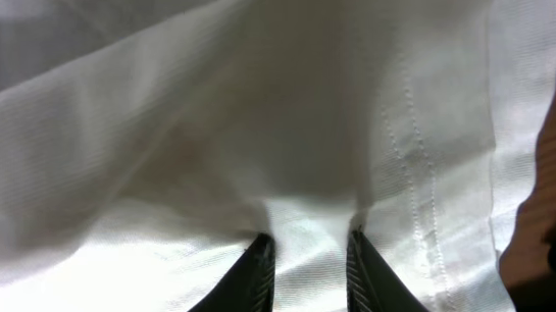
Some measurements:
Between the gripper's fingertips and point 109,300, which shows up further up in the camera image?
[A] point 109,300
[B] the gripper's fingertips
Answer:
[B] the gripper's fingertips
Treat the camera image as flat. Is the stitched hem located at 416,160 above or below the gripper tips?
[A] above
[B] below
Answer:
[A] above
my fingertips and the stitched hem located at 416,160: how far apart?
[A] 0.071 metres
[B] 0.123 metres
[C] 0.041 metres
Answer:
[C] 0.041 metres
